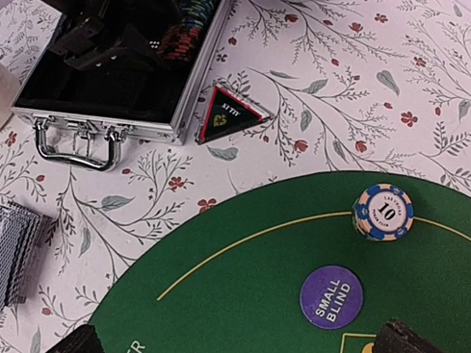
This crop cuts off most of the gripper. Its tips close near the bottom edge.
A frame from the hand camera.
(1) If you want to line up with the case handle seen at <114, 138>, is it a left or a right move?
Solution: left
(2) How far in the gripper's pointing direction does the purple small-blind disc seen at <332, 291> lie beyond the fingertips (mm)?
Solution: 102 mm
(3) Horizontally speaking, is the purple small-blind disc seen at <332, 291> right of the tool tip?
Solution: yes
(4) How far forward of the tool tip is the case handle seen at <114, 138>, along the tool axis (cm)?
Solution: 19.7 cm
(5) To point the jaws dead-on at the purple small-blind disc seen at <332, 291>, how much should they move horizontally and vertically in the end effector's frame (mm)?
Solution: right: 70 mm, down: 82 mm
